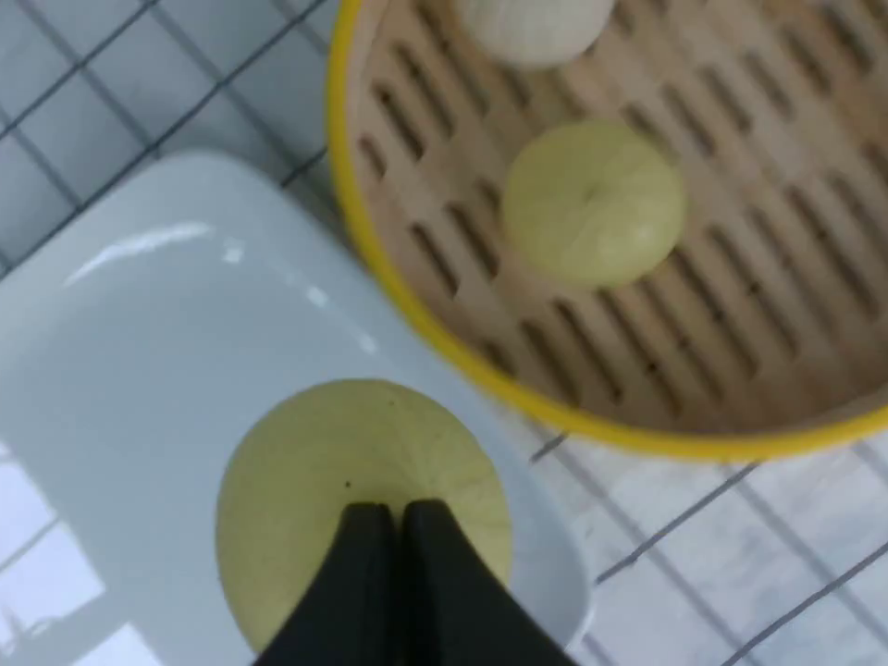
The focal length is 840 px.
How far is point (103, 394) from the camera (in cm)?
34.1
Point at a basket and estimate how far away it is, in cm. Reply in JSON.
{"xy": [751, 357], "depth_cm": 26.7}
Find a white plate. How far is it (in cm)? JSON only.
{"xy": [15, 477], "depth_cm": 34.6}
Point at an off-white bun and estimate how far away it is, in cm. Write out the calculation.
Location: (533, 33)
Edges: (471, 33), (600, 33)
Apparent span = 600 - 471 = 129 px
Actual span ≈ 4.1 cm
Depth = focal length · actual span / apparent span = 840 · 4.1 / 129 = 26.7 cm
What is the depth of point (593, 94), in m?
0.28
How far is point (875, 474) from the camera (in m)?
0.29
